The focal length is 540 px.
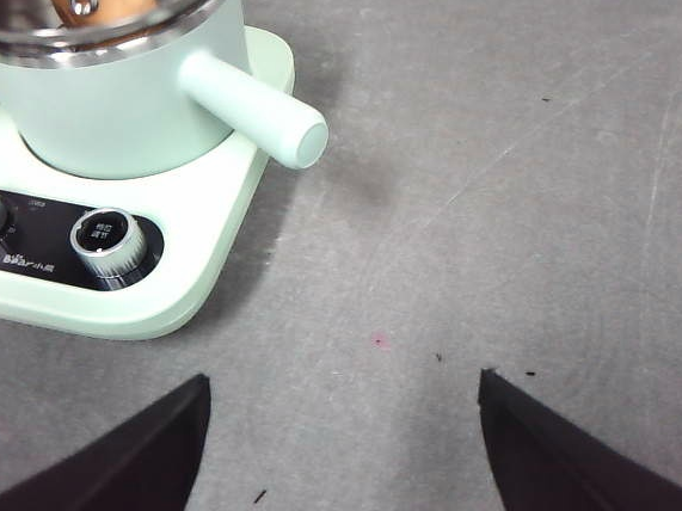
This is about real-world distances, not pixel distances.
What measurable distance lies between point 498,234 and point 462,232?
2.4cm

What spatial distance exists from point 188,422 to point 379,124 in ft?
1.189

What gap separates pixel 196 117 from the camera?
314 mm

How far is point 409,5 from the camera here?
1.741 ft

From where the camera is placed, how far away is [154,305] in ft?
0.915

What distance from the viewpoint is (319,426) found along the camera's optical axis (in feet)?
0.977

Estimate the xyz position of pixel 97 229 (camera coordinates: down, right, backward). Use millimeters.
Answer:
(-13, -127, -282)

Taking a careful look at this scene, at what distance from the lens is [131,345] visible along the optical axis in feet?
1.071

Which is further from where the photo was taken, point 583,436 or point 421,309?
point 421,309

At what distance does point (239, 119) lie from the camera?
0.909ft

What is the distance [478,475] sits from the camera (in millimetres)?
283

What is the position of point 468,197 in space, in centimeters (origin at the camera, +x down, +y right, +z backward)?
(-4.2, 9.3, -39.1)

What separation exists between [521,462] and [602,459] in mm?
17

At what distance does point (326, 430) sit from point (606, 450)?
0.744ft

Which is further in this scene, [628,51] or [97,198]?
[628,51]

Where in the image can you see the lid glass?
(24, 12)

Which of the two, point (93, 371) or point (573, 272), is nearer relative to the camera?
point (93, 371)

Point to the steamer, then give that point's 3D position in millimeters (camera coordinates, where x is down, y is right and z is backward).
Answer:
(117, 96), at (-82, -115, -280)

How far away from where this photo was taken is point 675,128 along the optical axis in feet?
1.408
